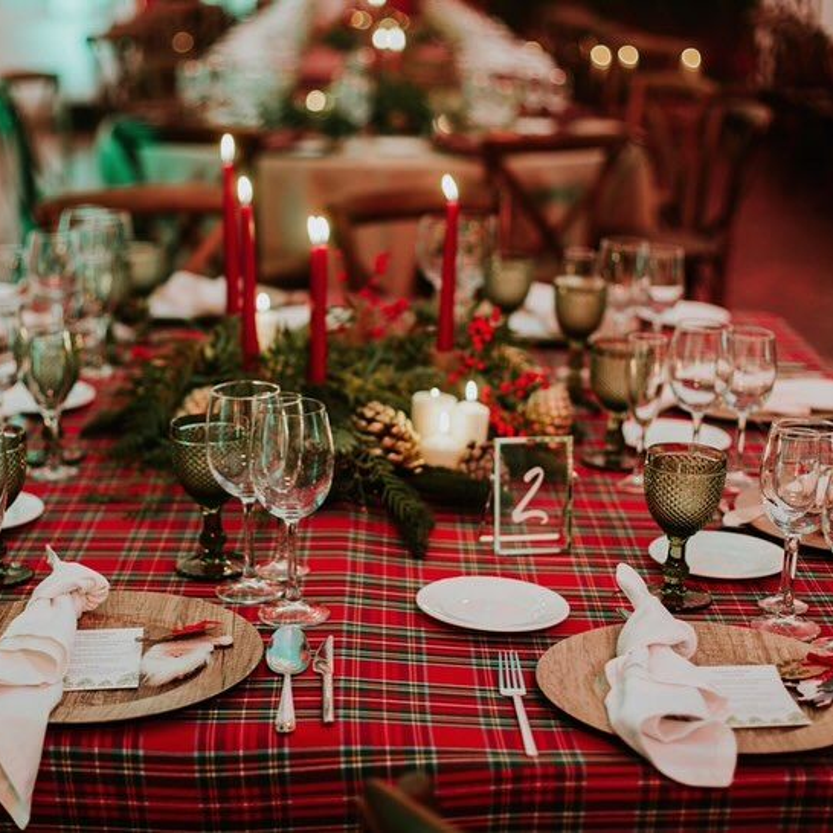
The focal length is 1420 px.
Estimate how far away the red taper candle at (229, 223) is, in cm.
220.7
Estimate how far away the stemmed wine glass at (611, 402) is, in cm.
202.3
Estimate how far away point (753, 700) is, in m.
1.326
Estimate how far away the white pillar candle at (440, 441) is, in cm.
187.3
